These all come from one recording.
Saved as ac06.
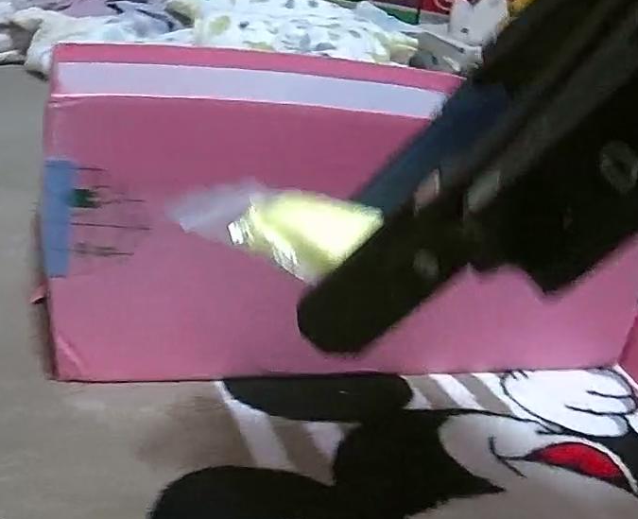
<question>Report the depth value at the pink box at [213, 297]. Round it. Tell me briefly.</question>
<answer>Looks like 26 centimeters.</answer>
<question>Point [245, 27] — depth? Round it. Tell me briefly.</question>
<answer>100 centimeters, roughly.</answer>
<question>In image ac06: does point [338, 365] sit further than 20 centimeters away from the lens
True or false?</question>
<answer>True.</answer>
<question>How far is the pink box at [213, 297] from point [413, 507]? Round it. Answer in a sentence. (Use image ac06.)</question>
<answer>The distance is about 10 centimeters.</answer>
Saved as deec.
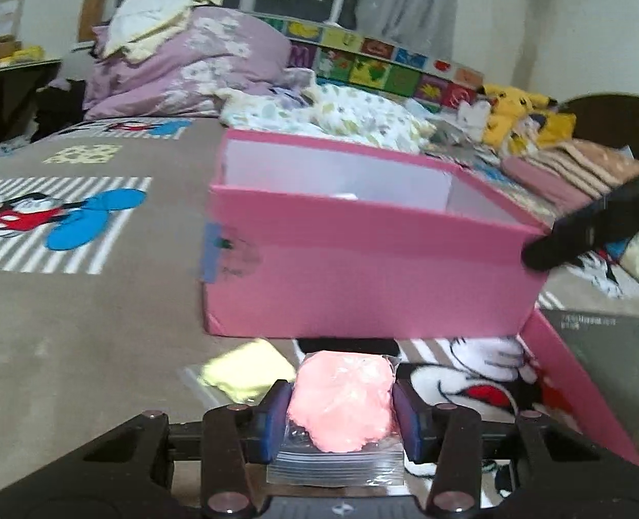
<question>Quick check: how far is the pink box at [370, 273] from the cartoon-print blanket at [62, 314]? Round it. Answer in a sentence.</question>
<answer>I'd say 23 centimeters.</answer>
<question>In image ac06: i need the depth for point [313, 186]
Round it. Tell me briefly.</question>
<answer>Depth: 26 centimeters.</answer>
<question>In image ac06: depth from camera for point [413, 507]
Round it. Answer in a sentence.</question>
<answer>It's about 22 centimeters away.</answer>
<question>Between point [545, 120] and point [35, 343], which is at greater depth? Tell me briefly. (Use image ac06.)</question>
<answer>Point [35, 343].</answer>
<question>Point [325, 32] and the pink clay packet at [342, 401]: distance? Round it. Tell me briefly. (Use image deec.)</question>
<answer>Just about 177 centimeters.</answer>
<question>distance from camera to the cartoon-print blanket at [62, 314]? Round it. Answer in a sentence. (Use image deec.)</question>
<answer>I'd say 24 centimeters.</answer>
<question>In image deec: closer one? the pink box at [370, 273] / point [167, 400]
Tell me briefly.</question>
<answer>Going with point [167, 400].</answer>
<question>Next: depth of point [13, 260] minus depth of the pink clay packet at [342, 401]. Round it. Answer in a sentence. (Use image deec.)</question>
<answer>Point [13, 260] sits 15 centimeters further back.</answer>
